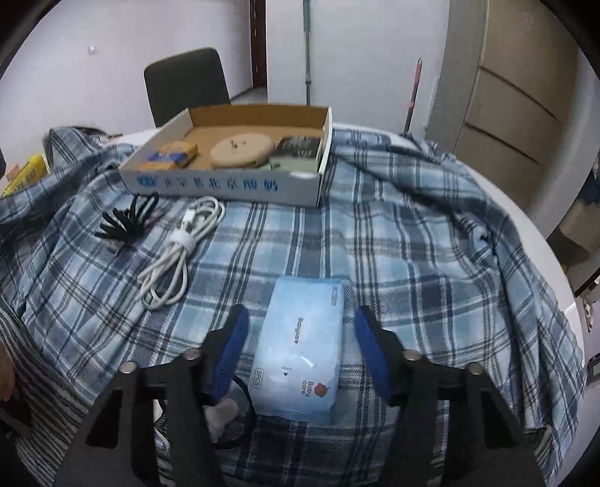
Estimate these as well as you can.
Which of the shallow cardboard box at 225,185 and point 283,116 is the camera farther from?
point 283,116
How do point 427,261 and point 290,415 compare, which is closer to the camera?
point 290,415
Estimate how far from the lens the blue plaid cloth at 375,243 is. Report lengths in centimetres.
18.8
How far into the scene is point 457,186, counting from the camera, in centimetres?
18.5
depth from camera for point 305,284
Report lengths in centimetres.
13.7
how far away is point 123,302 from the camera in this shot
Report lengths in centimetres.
14.2
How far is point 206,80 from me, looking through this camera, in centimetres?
75.3
